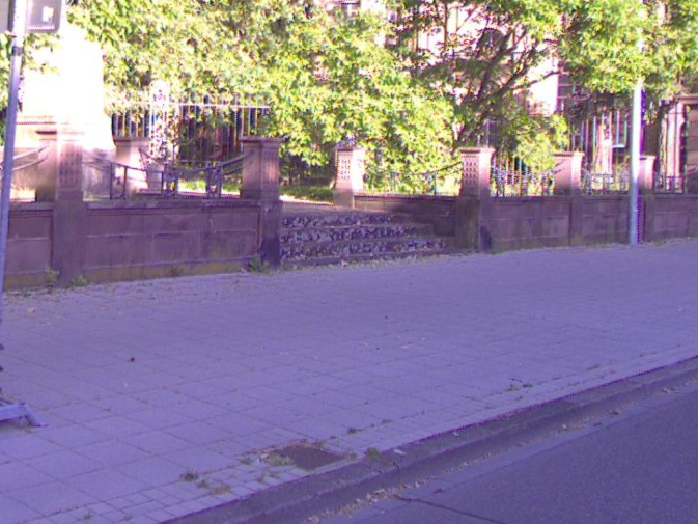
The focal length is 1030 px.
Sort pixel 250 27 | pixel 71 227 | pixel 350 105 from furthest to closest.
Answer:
pixel 250 27, pixel 350 105, pixel 71 227

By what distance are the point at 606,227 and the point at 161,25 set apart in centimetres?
1463

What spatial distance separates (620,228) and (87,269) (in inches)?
479

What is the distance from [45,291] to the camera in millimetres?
8920

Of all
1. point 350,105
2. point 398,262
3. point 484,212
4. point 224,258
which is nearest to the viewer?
point 224,258

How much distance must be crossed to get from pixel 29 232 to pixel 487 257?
7.14 meters

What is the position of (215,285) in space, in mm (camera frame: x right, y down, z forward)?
(-1297, 233, 10052)

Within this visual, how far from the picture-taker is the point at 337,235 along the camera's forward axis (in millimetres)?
14230

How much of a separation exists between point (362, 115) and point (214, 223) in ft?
28.8

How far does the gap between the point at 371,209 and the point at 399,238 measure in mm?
1047

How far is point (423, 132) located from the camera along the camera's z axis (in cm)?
1896

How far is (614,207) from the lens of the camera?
1942 centimetres

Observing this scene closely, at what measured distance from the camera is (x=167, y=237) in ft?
34.9

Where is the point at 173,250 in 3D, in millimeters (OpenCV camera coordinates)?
(-1826, -101, 10742)

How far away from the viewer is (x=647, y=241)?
62.8 feet

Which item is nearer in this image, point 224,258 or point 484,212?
point 224,258

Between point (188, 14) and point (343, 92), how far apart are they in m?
16.2

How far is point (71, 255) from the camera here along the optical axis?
31.3ft

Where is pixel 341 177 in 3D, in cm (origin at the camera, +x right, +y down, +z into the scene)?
(-16, -131, 1724)

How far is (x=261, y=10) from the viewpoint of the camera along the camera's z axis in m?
39.8

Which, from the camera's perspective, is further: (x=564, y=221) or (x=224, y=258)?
(x=564, y=221)

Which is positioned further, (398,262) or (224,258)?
(398,262)

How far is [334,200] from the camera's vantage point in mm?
17354
